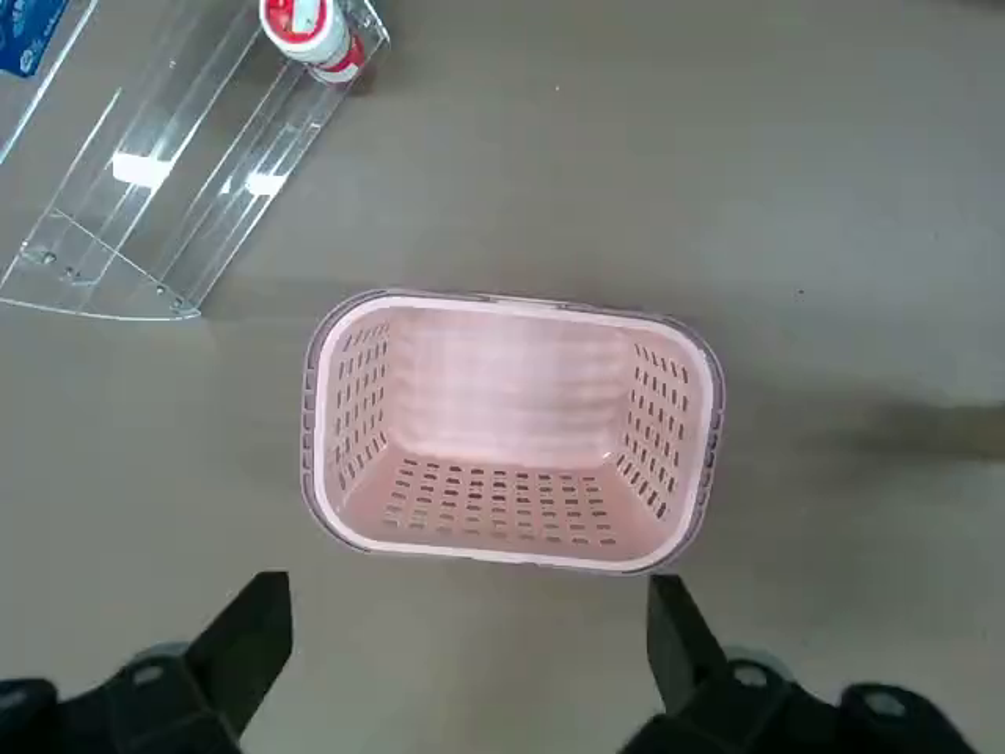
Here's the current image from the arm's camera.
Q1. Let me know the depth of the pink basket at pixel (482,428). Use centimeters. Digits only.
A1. 61.3

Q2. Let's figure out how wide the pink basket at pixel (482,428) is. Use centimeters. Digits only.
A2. 19.7

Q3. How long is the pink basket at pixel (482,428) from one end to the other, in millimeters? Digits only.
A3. 296

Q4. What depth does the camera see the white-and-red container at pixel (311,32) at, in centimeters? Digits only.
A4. 42.8

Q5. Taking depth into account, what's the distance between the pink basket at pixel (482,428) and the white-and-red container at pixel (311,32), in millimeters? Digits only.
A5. 365

